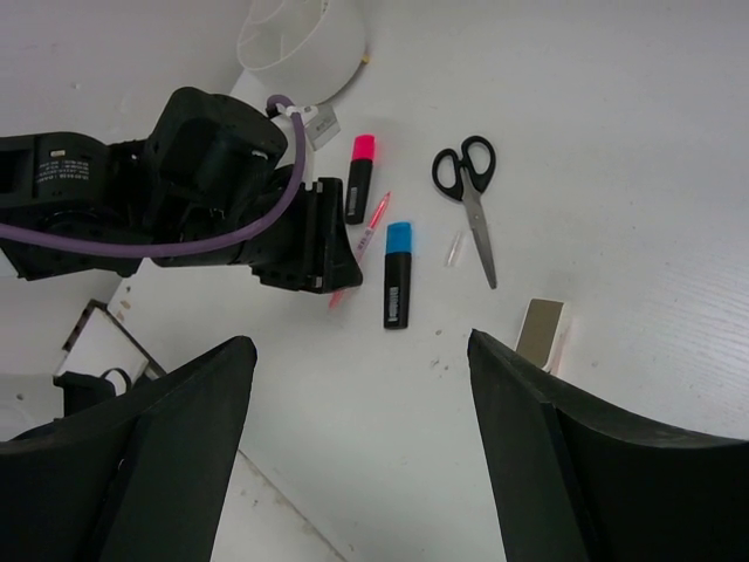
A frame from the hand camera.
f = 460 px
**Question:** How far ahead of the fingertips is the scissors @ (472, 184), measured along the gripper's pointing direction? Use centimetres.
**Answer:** 27.2 cm

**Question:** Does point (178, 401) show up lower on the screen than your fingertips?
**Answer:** Yes

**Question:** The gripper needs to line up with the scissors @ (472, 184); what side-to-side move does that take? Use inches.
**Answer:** Right by 3.8 in

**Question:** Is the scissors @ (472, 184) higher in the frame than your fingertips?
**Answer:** Yes

